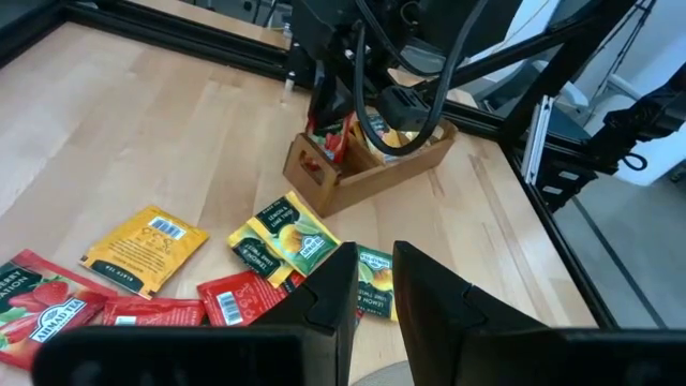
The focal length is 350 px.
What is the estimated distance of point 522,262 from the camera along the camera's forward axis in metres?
0.442

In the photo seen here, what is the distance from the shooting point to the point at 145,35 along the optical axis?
0.488m

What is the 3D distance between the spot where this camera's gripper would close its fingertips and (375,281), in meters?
0.240

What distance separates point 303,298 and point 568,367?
1.75 inches

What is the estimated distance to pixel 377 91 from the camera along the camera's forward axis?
0.297 m

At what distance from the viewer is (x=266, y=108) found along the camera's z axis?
1.596 feet

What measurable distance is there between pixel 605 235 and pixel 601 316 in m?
2.101

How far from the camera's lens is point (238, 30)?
59.1cm

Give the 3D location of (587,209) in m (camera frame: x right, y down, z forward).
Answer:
(1.590, 0.081, 2.264)

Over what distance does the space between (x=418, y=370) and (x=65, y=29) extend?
23.58 inches

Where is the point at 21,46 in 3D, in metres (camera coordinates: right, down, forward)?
(-0.377, -0.175, 0.400)

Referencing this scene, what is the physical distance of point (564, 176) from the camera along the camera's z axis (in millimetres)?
702

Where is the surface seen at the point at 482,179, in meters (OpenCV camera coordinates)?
(0.216, -0.028, 0.547)

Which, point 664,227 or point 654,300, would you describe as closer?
point 654,300

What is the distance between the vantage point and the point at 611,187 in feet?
8.471

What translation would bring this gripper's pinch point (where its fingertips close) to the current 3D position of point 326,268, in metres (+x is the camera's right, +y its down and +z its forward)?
(-0.015, -0.002, -0.028)

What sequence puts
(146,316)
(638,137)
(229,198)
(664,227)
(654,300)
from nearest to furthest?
(146,316) < (229,198) < (638,137) < (654,300) < (664,227)

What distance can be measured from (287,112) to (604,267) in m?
2.109

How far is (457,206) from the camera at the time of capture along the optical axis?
0.477m

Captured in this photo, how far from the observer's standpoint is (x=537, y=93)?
1.931ft

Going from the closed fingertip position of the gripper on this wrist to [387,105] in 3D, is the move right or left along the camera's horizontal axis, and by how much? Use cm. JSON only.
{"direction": "right", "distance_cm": 2.3}

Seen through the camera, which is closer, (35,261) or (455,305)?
(455,305)

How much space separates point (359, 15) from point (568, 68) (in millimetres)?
456

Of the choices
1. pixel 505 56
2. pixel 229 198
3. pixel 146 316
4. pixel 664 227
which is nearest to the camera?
pixel 146 316

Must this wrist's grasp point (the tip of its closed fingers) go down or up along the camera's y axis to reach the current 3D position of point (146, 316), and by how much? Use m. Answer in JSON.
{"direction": "down", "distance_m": 0.069}

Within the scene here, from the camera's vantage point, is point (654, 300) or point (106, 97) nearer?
point (106, 97)

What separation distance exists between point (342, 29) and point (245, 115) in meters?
0.240
